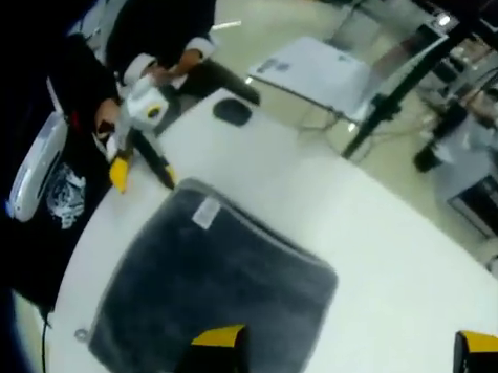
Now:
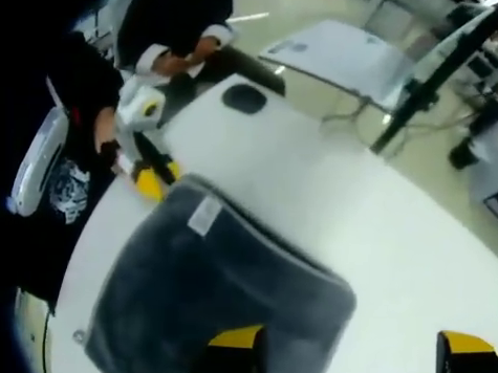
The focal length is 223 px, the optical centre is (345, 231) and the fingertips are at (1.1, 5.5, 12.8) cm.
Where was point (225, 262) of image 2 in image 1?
[226, 251]
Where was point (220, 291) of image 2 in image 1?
[223, 276]
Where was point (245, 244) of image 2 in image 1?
[243, 236]
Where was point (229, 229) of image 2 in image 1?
[228, 224]
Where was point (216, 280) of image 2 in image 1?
[219, 266]
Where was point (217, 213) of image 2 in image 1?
[217, 210]
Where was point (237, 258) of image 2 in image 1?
[236, 247]
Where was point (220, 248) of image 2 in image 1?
[221, 239]
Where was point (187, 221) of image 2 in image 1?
[191, 217]
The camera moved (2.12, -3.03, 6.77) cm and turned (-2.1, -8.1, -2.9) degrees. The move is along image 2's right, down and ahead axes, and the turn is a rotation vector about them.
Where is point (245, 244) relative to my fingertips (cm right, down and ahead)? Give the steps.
Match in image 1: (243, 236)
Lens distortion: small
Without the rotation = (243, 236) rotated by (2.1, 8.1, 2.9) degrees = (279, 224)
Parallax in x = 279 - 245 = 34 px
Pixels from centre = 279 - 345 = -66 px
Depth = (focal length · move right - pixels from centre · move ahead) / parallax = (223 · 2.12 - (-66) · 6.77) / 34 = (472.76 - (-446.82)) / 34 = 919.58 / 34 = 27.0 cm
Right of the camera ≈ -13.1 cm
Down from the camera ≈ 1.8 cm
From the fingertips = (right, down, depth) - fingertips = (-13.1, 1.8, 27.0) - (1.1, 5.5, 12.8) = (-14.2, -3.7, 14.2) cm
Would closing now pinch that exact spot? no
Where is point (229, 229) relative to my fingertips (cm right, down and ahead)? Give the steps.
Match in image 1: (228, 224)
Lens distortion: noticeable, but triangulation still works here
Without the rotation = (228, 224) rotated by (2.1, 8.1, 2.9) degrees = (266, 212)
Parallax in x = 266 - 229 = 37 px
Pixels from centre = 266 - 345 = -79 px
Depth = (focal length · move right - pixels from centre · move ahead) / parallax = (223 · 2.12 - (-79) · 6.77) / 37 = (472.76 - (-534.83)) / 37 = 1007.59 / 37 = 27.2 cm
Right of the camera ≈ -15.7 cm
Down from the camera ≈ -0.1 cm
From the fingertips = (right, down, depth) - fingertips = (-15.7, -0.1, 27.2) - (1.1, 5.5, 12.8) = (-16.8, -5.6, 14.4) cm
Would closing now pinch that exact spot? no
